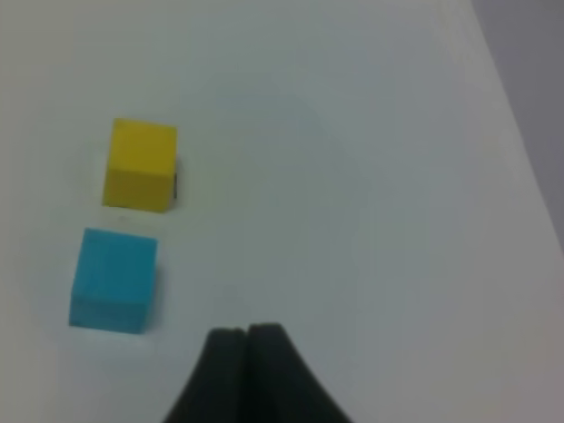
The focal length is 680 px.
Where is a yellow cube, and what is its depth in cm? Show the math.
Location: (142, 149)
Opposite edges: (136, 208), (146, 123)
Apparent span = √((146 − 136)² + (208 − 123)²) = 86 px
True span ≈ 5.3 cm
Distance from the camera = focal length × true span / apparent span = 680 × 5.3 / 86 = 41.9 cm
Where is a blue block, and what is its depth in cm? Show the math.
Location: (112, 286)
Opposite edges: (106, 330), (121, 234)
Apparent span = √((121 − 106)² + (330 − 234)²) = 97 px
True span ≈ 5.2 cm
Distance from the camera = focal length × true span / apparent span = 680 × 5.2 / 97 = 36.5 cm
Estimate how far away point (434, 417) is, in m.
0.386
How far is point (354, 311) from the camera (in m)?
0.417
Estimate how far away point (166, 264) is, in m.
0.406
